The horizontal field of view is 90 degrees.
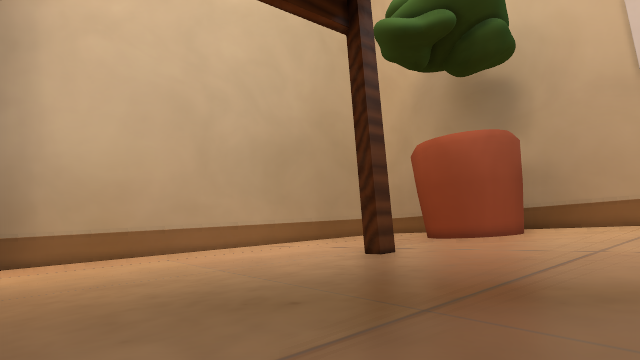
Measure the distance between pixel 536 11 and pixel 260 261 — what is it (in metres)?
1.51

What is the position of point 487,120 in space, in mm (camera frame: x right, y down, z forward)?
(781, -277, 1504)

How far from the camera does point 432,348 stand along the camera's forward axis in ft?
0.56

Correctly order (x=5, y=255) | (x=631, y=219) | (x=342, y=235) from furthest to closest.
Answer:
(x=342, y=235) → (x=631, y=219) → (x=5, y=255)

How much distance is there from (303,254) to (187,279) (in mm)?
373

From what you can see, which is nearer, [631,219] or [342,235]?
[631,219]

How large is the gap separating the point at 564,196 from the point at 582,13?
700 millimetres

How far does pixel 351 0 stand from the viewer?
0.81 m

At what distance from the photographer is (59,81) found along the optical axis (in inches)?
46.33

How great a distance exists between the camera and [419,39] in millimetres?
1206

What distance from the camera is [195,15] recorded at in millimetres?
1528

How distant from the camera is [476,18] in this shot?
1.18m

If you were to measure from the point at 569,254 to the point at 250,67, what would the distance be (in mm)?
1544

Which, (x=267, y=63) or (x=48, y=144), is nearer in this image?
(x=48, y=144)

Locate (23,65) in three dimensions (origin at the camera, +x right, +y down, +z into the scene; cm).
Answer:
(-103.2, -39.8, 112.3)

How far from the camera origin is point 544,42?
1327 mm

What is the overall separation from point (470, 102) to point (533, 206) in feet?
1.84

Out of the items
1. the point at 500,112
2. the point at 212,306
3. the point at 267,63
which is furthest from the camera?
the point at 267,63

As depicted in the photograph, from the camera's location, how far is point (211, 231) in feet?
4.63

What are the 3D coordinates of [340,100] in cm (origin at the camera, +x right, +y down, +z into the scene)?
(12.7, -49.4, 200.8)

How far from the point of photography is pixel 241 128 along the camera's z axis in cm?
157.8

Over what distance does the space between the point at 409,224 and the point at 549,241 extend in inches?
43.37

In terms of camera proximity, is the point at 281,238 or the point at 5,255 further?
the point at 281,238
